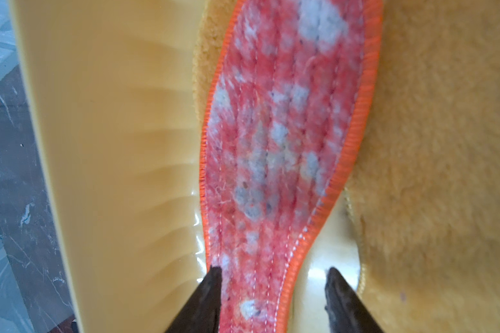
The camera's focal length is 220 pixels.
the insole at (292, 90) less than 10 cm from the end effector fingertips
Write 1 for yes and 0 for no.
1

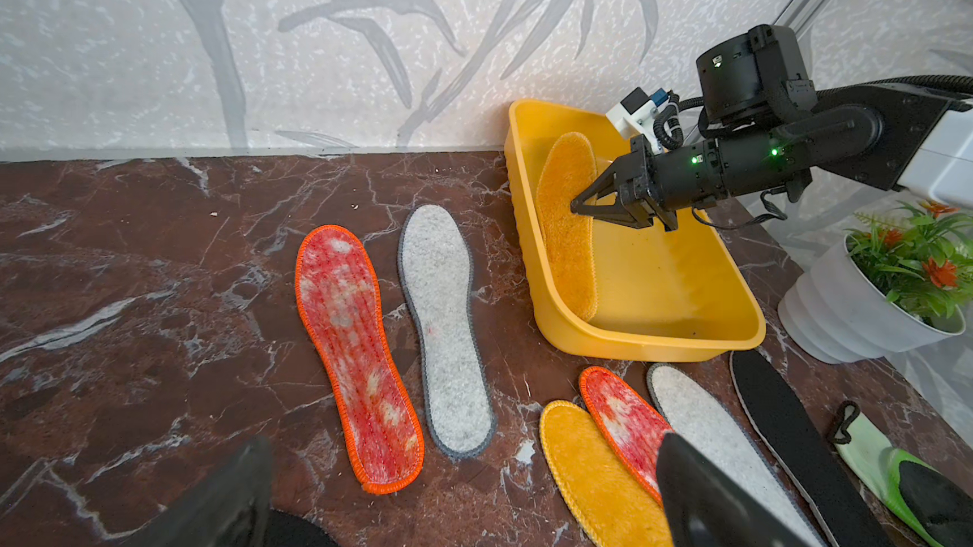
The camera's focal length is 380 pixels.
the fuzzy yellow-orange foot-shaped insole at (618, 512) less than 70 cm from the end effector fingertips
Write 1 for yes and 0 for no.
1

